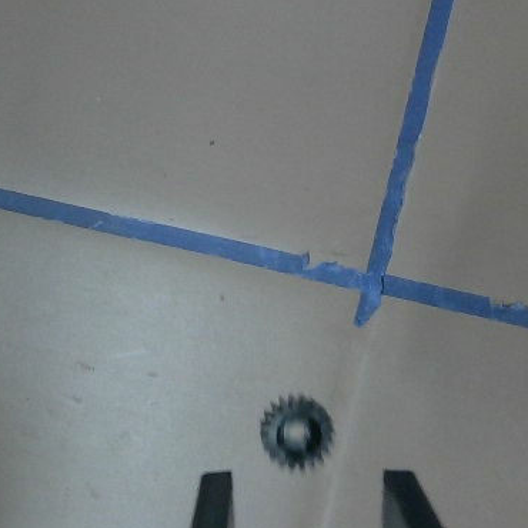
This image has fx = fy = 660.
Distance from the fingertips to the small toothed metal gear: 16.8 cm.
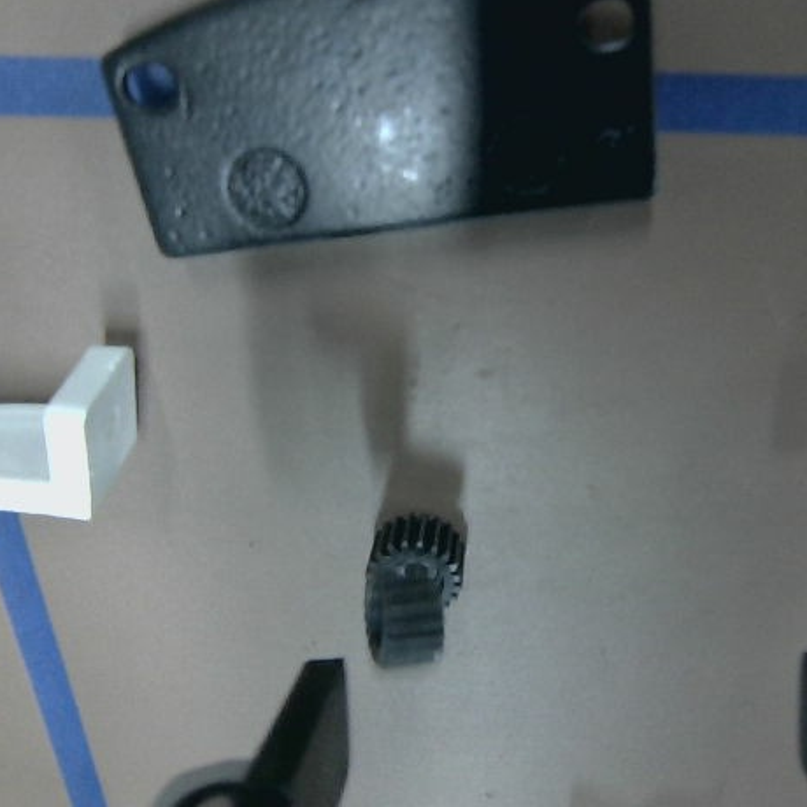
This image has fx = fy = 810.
Distance from the fingertips to the small toothed metal gear: 4.2 cm.
